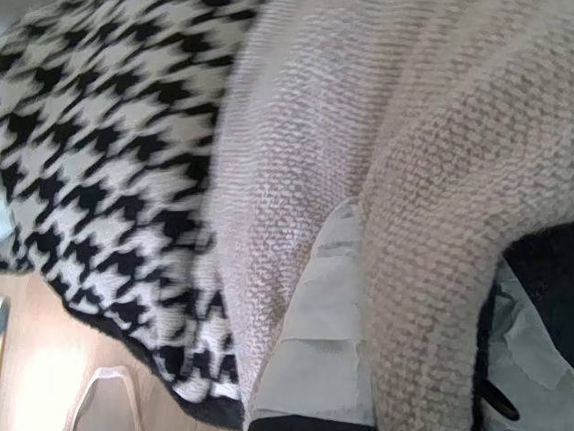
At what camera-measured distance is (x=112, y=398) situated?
6.277 feet

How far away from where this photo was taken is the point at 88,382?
6.825 feet

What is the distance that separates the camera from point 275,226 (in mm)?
137

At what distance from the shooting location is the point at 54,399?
2.286 m
